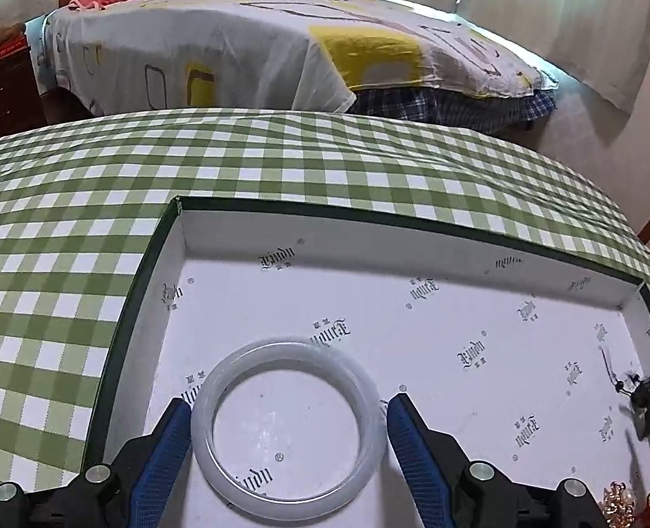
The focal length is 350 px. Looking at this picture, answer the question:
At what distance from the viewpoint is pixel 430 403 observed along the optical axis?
0.135 metres

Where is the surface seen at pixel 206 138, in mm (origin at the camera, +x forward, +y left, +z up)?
(255, 91, 103)

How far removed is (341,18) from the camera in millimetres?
466

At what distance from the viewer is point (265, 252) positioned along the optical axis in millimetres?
169

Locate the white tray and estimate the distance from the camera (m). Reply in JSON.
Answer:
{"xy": [399, 231], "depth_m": 0.163}

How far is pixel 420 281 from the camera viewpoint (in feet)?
0.590

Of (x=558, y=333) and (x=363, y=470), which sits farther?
(x=558, y=333)

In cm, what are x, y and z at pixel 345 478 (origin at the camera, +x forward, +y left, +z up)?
(10.8, -0.9, -7.6)

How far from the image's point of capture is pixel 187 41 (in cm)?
45.7

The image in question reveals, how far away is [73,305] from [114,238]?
0.048 metres

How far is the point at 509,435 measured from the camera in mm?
130

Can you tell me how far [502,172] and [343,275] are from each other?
0.285 meters

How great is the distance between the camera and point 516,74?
90.6 cm

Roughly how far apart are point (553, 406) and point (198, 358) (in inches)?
6.96

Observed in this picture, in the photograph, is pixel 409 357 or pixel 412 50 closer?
pixel 409 357

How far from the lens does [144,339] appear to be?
0.116 meters

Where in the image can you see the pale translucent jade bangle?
[288,427]

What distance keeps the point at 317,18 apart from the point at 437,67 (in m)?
0.221

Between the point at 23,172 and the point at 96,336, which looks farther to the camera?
the point at 23,172
